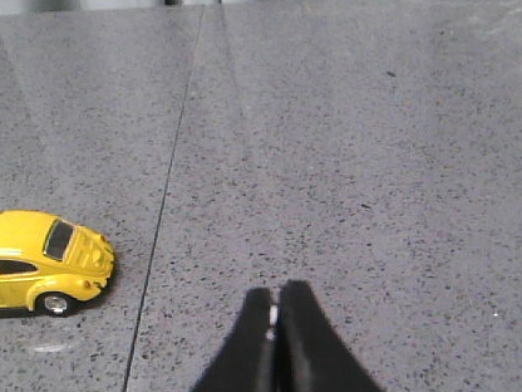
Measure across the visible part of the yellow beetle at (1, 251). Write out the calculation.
Real span ≈ 4.8 cm
Edge pixels: (0, 212), (3, 308)
Apparent span = √((3 - 0)² + (308 - 212)²) = 96 px
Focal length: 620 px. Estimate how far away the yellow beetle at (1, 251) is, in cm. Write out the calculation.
Distance from the camera = focal length × real span / apparent span = 620 × 4.8 / 96 = 31.0 cm
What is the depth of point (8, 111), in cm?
49.1
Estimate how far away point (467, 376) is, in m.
0.270
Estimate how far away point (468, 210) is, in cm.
36.0
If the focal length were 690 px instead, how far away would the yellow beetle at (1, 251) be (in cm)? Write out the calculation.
Distance from the camera = focal length × real span / apparent span = 690 × 4.8 / 96 = 34.5 cm
